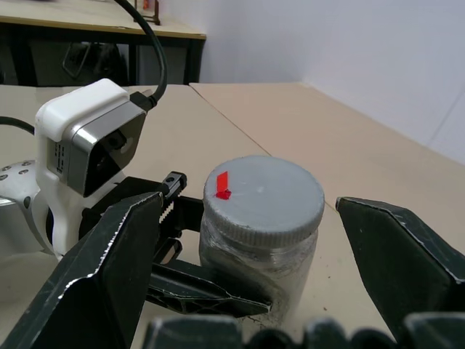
direct distance the round grey lid at pixel (273, 207)–the small silvery metal jar at pixel (259, 229) (centimeters) = 1.3
required jaw opening for the round grey lid at pixel (273, 207) (centimeters) = 4.5
